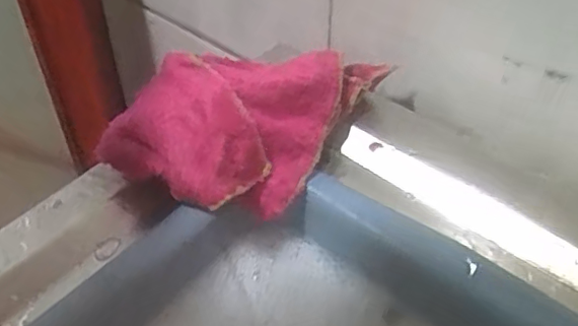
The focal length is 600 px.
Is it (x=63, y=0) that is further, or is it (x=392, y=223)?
(x=63, y=0)

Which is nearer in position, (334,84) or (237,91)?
(237,91)

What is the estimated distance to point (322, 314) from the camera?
332 mm

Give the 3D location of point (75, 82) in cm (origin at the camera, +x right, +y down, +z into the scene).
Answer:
(-20.6, -7.7, 57.1)

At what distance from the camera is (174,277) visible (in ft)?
1.070

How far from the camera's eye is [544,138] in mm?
342

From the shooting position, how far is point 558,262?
0.308 metres

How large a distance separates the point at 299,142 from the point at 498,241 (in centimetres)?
11.8

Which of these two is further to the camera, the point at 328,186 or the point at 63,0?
the point at 63,0

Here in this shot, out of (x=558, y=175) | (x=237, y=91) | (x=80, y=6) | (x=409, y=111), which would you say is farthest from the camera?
(x=80, y=6)

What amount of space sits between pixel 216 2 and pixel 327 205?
0.710ft

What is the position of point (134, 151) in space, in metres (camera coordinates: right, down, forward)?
(-0.080, -0.006, 0.307)

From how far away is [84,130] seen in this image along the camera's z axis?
0.626 meters

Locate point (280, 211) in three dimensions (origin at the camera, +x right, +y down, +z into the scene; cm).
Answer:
(-0.5, 2.6, 32.7)

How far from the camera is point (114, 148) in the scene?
1.025 feet

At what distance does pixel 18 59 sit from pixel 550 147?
1.680ft

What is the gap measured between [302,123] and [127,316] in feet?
0.458

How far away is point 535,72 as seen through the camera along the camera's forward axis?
0.328 metres

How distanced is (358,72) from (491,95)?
8.0 centimetres

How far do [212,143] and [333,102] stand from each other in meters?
0.082

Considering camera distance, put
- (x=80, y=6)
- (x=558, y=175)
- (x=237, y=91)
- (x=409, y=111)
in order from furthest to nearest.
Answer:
(x=80, y=6) → (x=409, y=111) → (x=558, y=175) → (x=237, y=91)

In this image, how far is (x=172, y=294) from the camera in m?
0.325

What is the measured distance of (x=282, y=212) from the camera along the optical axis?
1.098 ft
